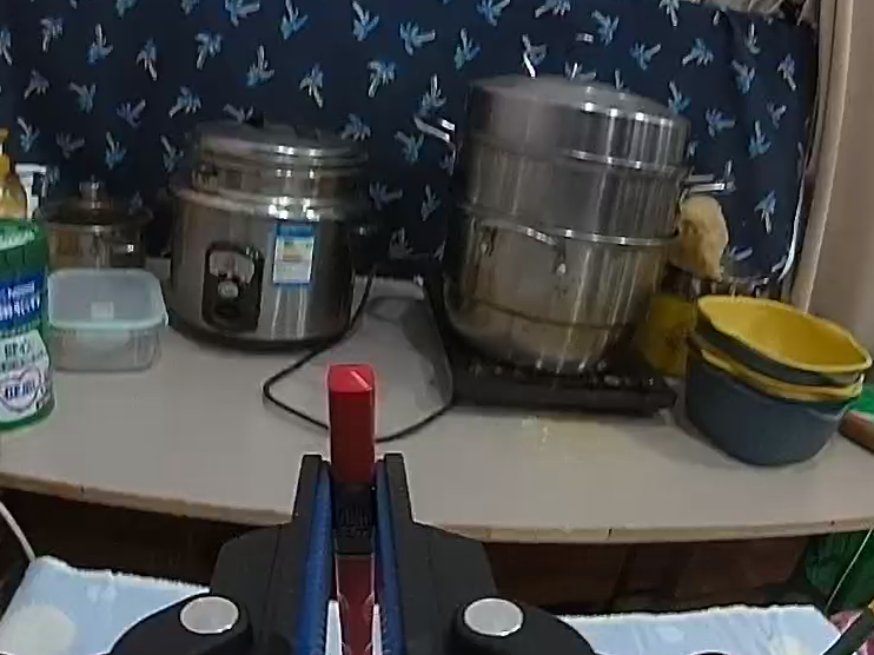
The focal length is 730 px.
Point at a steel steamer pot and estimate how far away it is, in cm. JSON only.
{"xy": [562, 225], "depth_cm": 74.8}
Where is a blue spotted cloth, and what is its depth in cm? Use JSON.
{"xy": [98, 54], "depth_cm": 105.3}
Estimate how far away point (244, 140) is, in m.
0.827
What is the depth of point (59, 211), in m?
1.005
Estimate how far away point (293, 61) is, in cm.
105.0
